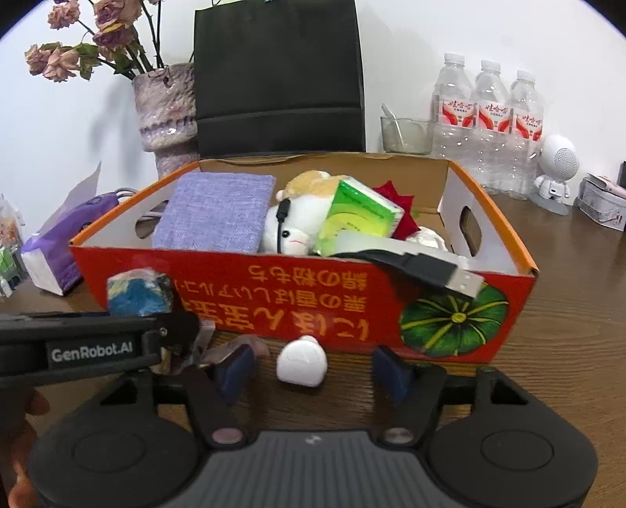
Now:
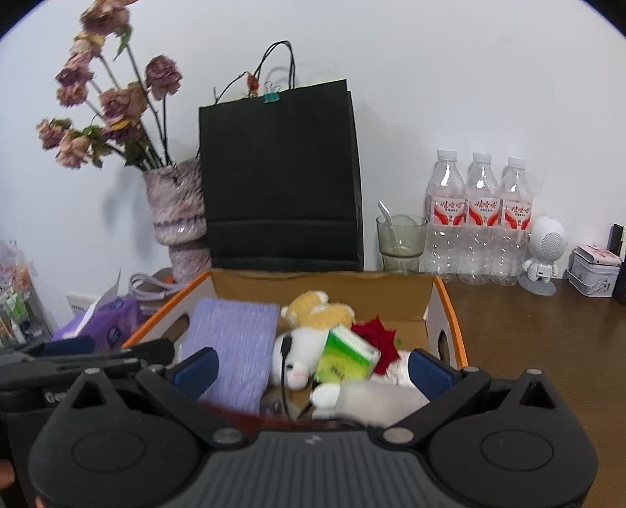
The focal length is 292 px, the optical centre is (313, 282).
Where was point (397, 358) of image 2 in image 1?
[416, 230]
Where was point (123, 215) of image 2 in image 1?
[110, 139]
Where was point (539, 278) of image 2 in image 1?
[551, 197]
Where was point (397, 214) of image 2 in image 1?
[401, 117]
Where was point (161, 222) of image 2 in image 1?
[149, 125]
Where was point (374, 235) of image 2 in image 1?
[377, 136]
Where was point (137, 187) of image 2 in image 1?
[126, 107]
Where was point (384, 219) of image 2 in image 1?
[388, 117]
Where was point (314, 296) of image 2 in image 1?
[315, 172]
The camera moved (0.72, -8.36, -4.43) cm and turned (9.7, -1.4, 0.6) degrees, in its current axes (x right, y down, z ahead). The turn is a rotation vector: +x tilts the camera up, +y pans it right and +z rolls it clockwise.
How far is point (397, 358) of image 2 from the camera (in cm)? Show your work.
In image 1: (416, 230)
Lens distortion: too large to triangulate
Depth ≈ 27.9 cm
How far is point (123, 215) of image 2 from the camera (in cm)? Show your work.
In image 1: (110, 139)
Lens distortion: too large to triangulate
Depth ≈ 66.9 cm
